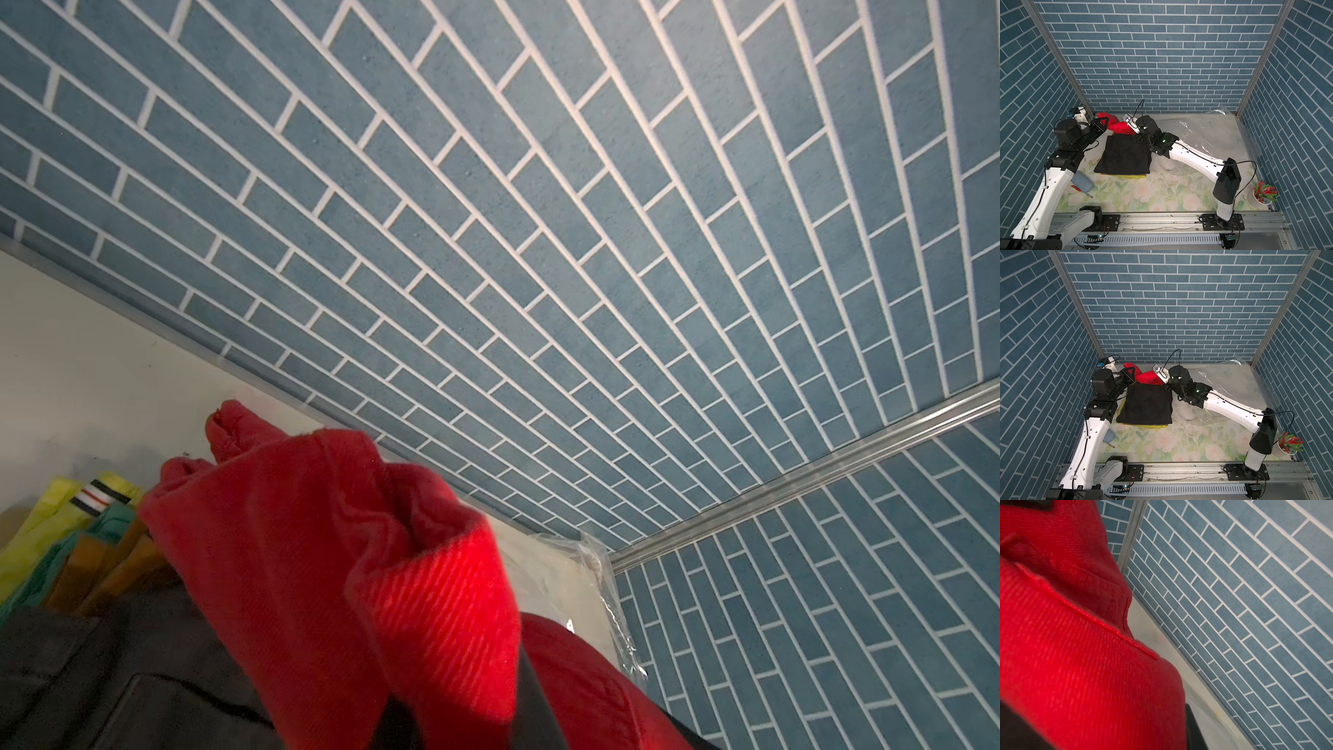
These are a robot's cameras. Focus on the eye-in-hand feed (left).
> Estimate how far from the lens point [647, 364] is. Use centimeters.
62.8cm
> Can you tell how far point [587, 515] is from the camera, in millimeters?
876mm
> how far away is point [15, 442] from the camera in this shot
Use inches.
12.2in
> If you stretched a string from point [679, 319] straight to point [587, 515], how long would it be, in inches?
17.9in
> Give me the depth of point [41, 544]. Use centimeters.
24.7cm
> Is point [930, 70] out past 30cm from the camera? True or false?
true
